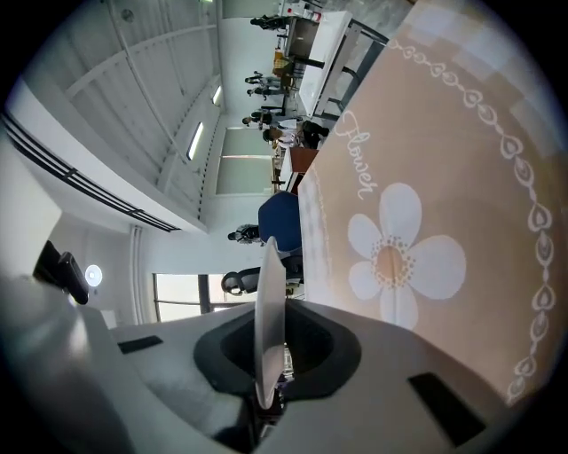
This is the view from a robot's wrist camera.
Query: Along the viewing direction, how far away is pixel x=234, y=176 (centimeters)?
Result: I'd estimate 392 cm.
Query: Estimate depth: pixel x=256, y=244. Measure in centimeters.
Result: 352 cm or so.
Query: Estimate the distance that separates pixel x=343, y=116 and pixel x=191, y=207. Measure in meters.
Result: Around 3.66 m.
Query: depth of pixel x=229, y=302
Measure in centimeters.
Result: 327 cm.
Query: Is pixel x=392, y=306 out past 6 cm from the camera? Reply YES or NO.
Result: YES
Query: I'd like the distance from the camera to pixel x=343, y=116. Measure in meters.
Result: Around 0.19 m.
